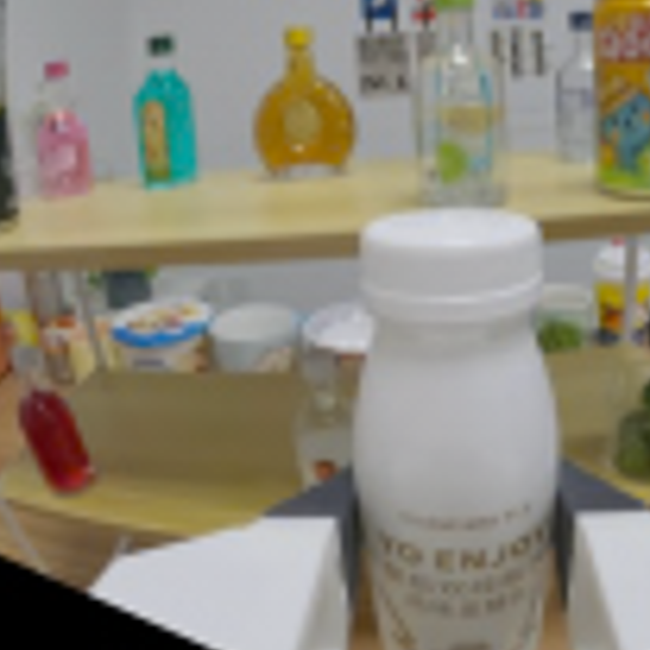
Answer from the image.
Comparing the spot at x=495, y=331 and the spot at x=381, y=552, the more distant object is the spot at x=381, y=552.
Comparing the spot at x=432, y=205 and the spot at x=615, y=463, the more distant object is the spot at x=615, y=463.
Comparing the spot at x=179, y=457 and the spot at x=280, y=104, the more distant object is the spot at x=179, y=457.
